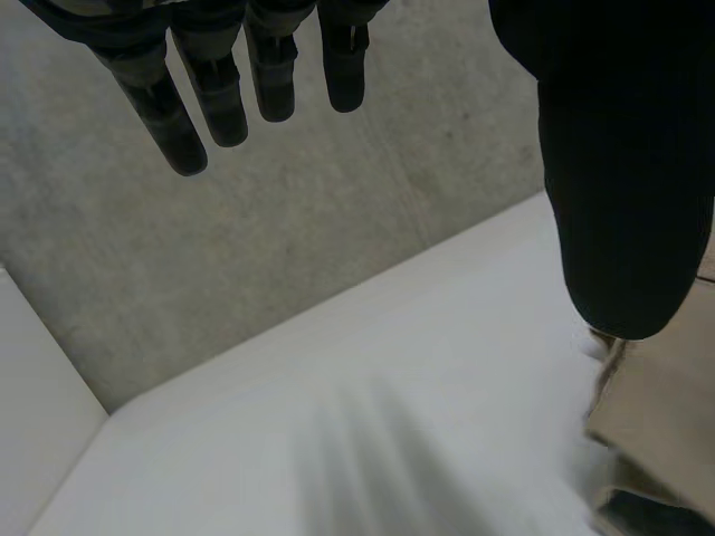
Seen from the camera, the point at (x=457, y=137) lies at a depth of 28 inches.
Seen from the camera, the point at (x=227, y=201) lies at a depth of 26 inches.
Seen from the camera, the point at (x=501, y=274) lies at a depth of 21 inches.
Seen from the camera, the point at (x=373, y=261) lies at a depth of 28 inches.
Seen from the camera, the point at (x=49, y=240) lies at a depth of 24 inches.
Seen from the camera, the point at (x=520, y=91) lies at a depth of 28 inches.
